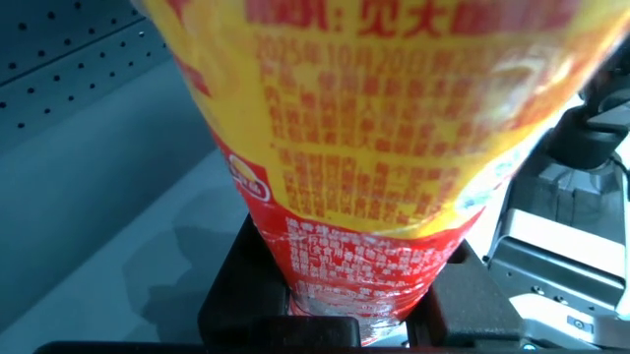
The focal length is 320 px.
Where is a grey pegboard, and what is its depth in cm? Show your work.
Position in the image: (60, 88)
Endpoints: (62, 57), (85, 104)
Size in pixels = sqrt((85 - 62)^2 + (104 - 57)^2) = 52 px
Physical size: about 4.8 cm
Distance from the camera = focal length * physical size / size in pixels = 320 * 4.8 / 52 = 29.5 cm
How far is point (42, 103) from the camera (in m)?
0.30
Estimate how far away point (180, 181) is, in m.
0.29
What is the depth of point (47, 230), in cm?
24.9
